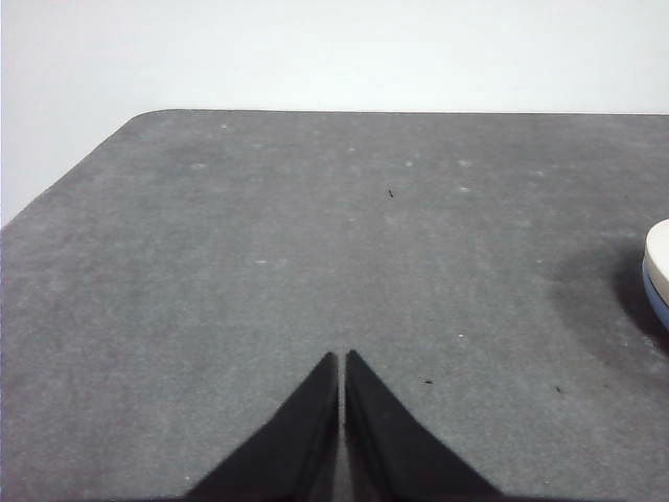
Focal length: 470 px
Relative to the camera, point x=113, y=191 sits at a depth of 47 centimetres.
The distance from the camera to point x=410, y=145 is 59 centimetres.
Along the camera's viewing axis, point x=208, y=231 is 41 centimetres out.
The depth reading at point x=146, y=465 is 23 centimetres.
